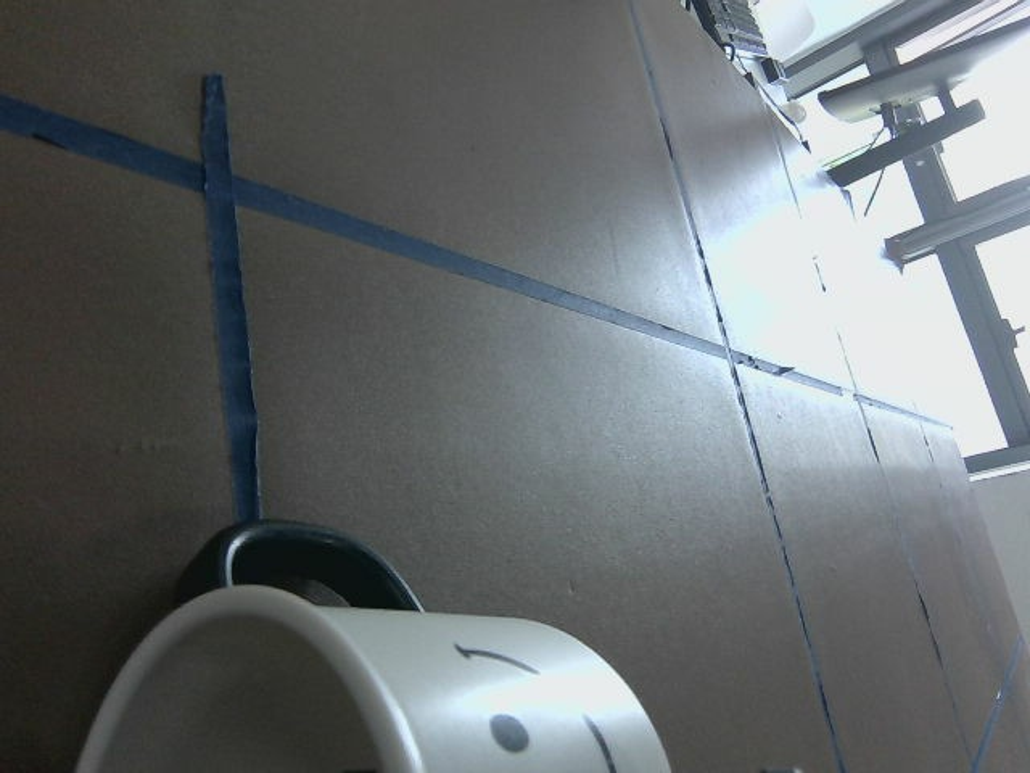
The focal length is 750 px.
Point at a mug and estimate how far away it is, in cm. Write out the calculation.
Pixel: (255, 680)
Edge pixels: (129, 660), (604, 660)
Size in the image = 604 - 129 = 475 px
True size ≈ 9.7 cm
Distance = focal length · true size / size in the image = 750 · 9.7 / 475 = 15.3 cm
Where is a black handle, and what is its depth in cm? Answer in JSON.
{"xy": [263, 551], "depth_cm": 18.5}
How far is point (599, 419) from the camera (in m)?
0.363
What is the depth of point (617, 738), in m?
0.142
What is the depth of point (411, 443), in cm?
25.5
